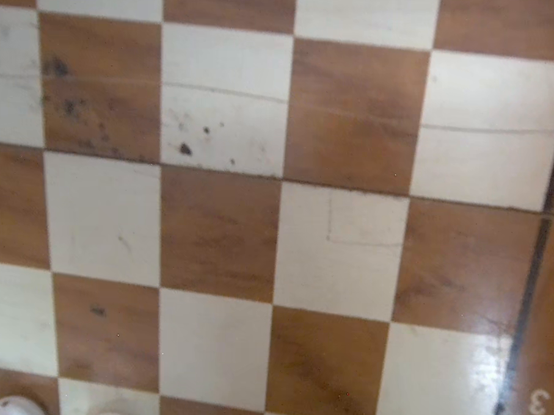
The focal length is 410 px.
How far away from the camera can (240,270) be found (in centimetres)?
8.9

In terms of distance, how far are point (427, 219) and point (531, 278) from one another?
2.4 centimetres

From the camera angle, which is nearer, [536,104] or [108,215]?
[536,104]

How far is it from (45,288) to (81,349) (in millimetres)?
15

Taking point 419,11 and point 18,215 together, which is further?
point 18,215

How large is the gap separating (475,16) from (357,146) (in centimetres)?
2.9

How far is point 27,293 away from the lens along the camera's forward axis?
10.0cm

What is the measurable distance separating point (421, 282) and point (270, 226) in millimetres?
33

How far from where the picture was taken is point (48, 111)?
9.3cm

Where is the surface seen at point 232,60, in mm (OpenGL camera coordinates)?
(-8, 26, -83)

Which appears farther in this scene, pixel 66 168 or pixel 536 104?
pixel 66 168

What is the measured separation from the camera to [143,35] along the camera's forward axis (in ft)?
0.28

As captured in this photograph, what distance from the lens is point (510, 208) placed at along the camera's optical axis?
0.08 meters

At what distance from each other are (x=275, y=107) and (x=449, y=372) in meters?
0.06

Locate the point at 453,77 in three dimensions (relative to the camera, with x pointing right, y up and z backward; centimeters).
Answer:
(3.3, 2.2, -7.5)

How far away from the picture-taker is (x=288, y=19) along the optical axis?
0.08 m

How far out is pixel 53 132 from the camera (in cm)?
9.3

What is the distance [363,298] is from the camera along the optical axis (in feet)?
0.28

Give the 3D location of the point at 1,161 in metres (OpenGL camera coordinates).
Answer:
(-0.058, 0.008, -0.096)

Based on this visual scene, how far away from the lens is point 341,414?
0.09m
